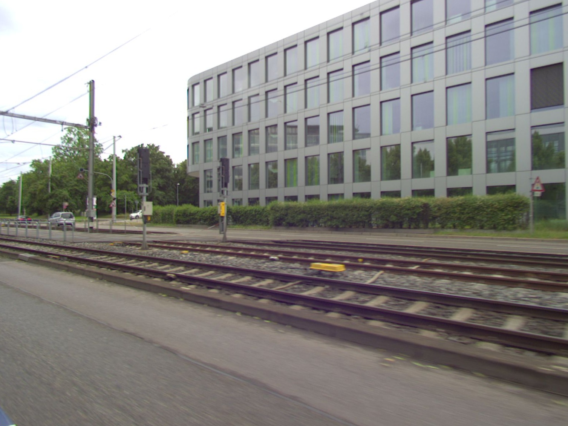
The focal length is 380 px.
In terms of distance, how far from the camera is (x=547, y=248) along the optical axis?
44.8 feet

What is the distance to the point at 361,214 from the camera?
23.3 m

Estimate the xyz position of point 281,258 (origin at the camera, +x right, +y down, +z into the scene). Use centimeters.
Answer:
(-7, 127, 1079)

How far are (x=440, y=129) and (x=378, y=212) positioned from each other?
9102 millimetres

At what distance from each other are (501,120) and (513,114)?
766 millimetres

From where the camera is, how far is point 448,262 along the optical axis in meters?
10.3

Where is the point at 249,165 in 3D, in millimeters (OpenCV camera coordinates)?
(-3688, -4885, 39735)

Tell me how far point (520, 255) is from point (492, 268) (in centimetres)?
355

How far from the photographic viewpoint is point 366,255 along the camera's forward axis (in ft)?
38.9

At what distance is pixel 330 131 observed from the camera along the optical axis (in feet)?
110

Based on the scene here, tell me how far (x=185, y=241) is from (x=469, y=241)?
13.2m

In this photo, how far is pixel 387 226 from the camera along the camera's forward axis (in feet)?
79.7

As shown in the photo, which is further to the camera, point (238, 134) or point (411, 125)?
point (238, 134)

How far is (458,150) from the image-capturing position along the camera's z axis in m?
32.2

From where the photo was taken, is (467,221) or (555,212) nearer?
(467,221)

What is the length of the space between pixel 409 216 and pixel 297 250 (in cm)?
997

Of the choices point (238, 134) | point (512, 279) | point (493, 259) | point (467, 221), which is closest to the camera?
point (512, 279)

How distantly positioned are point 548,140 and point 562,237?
42.6 feet

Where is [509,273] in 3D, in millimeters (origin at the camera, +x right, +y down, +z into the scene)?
(4894, 1278, 8298)

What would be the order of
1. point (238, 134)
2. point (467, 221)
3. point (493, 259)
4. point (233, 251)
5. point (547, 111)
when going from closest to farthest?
1. point (493, 259)
2. point (233, 251)
3. point (467, 221)
4. point (547, 111)
5. point (238, 134)

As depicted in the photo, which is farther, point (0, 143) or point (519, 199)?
point (0, 143)

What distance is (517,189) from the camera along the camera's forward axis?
78.8 ft

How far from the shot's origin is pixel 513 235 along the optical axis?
59.8ft
